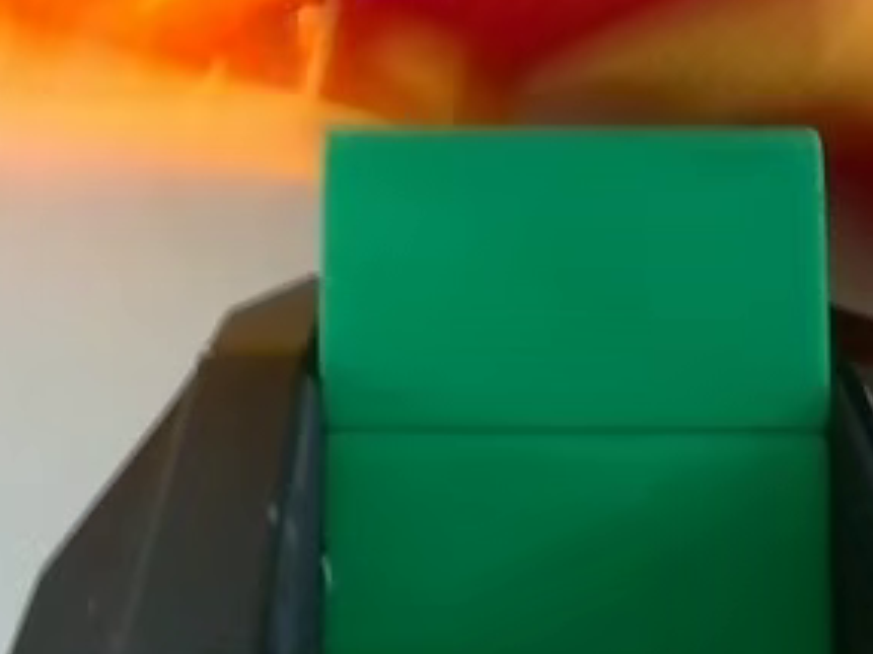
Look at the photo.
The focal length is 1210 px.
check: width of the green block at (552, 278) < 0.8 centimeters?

no

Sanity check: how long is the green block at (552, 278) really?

3.3 centimeters

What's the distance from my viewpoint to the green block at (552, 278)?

7.8 centimeters

